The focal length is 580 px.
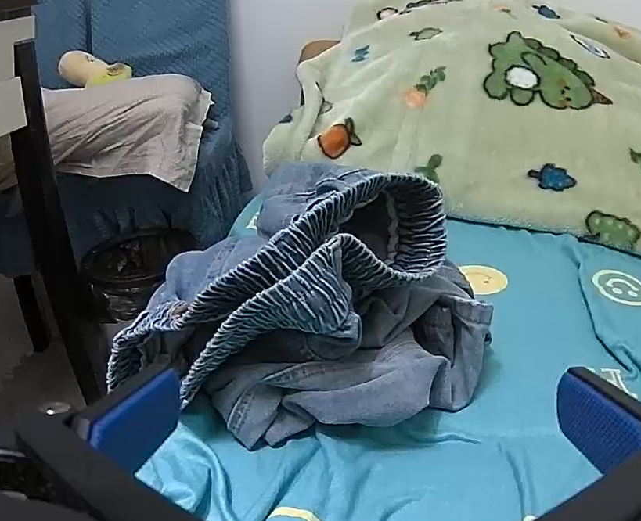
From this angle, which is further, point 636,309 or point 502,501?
point 636,309

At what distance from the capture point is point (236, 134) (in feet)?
4.527

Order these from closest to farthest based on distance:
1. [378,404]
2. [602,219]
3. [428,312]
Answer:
1. [378,404]
2. [428,312]
3. [602,219]

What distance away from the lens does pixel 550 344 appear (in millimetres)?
473

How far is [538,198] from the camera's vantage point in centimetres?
67.1

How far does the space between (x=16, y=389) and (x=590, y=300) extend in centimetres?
105.4

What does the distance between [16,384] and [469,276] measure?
950 mm

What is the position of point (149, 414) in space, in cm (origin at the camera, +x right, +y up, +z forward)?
(-3.7, -3.3, 12.0)

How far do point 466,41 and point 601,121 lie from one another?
0.239 meters

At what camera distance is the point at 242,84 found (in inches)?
52.44

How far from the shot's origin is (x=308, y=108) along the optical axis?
0.793 metres

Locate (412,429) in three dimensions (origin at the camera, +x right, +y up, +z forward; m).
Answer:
(0.064, -0.121, 0.401)

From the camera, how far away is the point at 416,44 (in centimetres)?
85.8

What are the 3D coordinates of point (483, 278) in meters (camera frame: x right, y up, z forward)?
(0.167, -0.020, 0.585)

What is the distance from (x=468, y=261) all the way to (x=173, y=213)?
0.607 meters

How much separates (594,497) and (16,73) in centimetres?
80.1

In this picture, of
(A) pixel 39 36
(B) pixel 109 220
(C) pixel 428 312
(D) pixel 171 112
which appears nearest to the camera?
(C) pixel 428 312

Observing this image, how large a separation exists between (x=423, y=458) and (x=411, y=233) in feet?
0.536

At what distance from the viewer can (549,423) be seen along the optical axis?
1.264 feet

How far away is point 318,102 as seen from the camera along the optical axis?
0.806m

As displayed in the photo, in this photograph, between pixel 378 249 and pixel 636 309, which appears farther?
pixel 636 309

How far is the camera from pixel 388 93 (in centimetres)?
79.0
